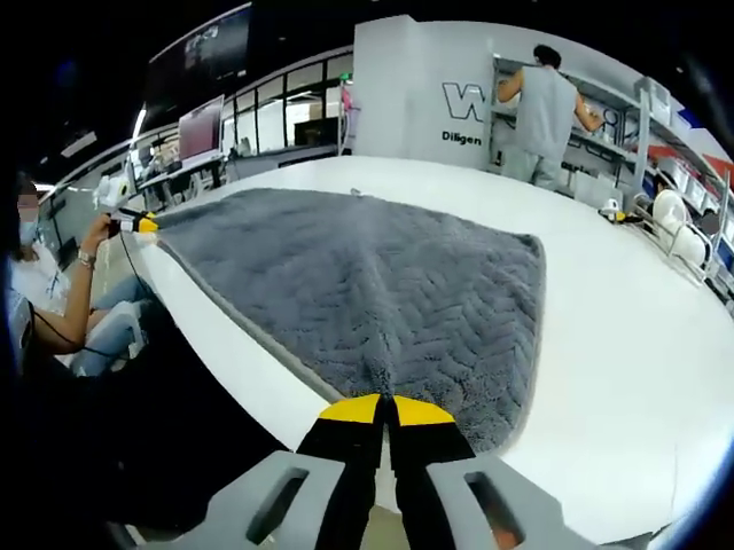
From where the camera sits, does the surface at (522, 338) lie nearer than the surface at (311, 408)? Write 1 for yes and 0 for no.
0

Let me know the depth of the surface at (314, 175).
73.0 centimetres

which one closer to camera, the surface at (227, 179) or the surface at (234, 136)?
the surface at (227, 179)

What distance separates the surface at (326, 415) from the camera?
8.7 centimetres

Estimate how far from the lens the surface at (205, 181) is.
169.1 centimetres

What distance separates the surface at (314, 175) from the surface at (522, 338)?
77.4 centimetres

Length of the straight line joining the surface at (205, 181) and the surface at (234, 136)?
389.0 centimetres

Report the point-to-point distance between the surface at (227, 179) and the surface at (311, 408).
262.8 centimetres

